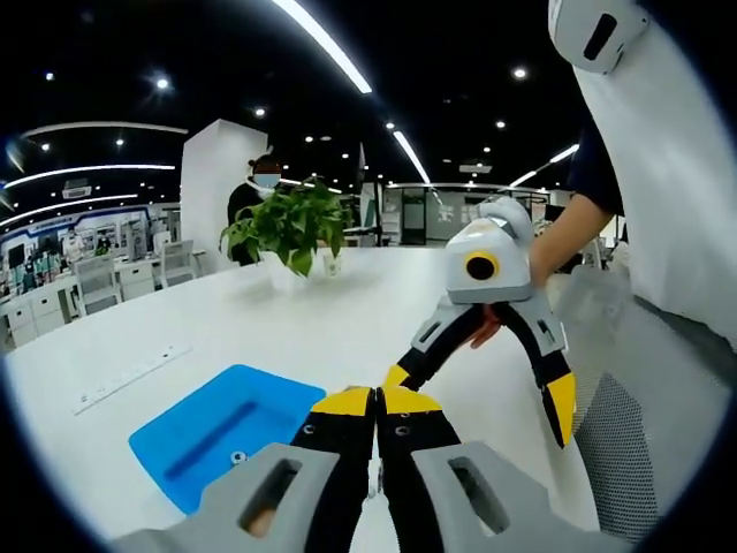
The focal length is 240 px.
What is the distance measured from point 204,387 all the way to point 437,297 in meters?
0.566

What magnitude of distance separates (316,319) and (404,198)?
545.1cm

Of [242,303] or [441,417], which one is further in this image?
[242,303]

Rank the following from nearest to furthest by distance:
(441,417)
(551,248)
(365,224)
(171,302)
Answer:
(441,417) → (551,248) → (171,302) → (365,224)

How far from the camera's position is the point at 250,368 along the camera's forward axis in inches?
8.87

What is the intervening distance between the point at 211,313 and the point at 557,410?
0.657 m

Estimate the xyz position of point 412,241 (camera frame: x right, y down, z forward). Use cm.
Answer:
(91.7, -83.4, 560.4)

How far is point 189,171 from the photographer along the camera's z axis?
8.390 ft

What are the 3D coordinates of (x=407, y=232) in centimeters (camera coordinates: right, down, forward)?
(78.5, -105.3, 561.1)

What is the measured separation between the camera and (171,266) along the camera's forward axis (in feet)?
6.395

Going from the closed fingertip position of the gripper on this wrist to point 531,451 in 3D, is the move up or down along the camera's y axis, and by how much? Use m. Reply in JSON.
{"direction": "down", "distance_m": 0.107}

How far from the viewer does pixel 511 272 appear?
0.167 m

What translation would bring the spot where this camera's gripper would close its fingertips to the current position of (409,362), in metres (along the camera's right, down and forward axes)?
(0.028, 0.016, 0.085)

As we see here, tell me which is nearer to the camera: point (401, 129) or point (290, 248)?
point (290, 248)

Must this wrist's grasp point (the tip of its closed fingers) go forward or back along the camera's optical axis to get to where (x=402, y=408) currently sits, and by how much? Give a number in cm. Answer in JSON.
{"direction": "back", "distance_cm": 3.1}

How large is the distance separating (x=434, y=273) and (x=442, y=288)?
0.734 ft

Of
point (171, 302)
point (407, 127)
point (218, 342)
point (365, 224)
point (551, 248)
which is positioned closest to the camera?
point (551, 248)

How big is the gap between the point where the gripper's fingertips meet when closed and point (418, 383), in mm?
94

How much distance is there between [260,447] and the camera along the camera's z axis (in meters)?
0.169

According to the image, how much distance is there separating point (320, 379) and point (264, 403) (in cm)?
8.7

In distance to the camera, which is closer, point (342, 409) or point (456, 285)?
point (342, 409)

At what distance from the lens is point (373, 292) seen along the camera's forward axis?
2.282 ft

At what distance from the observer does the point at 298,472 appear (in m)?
0.044

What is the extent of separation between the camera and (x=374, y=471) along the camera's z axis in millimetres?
159

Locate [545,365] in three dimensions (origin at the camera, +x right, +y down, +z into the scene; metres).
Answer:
(0.119, 0.061, 0.129)

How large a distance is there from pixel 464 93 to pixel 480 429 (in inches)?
153.00

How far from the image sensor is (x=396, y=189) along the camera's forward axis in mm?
5509
